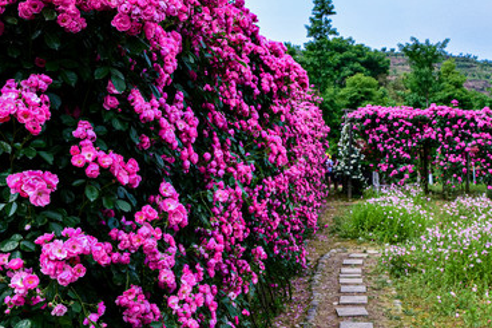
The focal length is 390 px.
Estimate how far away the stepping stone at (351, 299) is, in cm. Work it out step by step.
Edges: (338, 299), (367, 299)
Physical span: about 36.1 cm
Span in the image = 367 - 338 = 29 px
Depth = focal length * physical span / span in the image = 390 * 36.1 / 29 = 485.5 cm
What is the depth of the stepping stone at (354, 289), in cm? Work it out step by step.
Edges: (340, 289), (366, 289)
Physical span: about 35.9 cm
Span in the image = 366 - 340 = 26 px
Depth = focal length * physical span / span in the image = 390 * 35.9 / 26 = 538.5 cm
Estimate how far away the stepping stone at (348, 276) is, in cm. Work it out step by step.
Edges: (339, 275), (361, 275)
Physical span: about 33.1 cm
Span in the image = 361 - 339 = 22 px
Depth = focal length * physical span / span in the image = 390 * 33.1 / 22 = 586.8 cm
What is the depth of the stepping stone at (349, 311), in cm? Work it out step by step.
Edges: (336, 311), (366, 310)
Physical span: about 36.1 cm
Span in the image = sqrt((366 - 336)^2 + (311 - 310)^2) = 30 px
Depth = focal length * physical span / span in the image = 390 * 36.1 / 30 = 469.3 cm
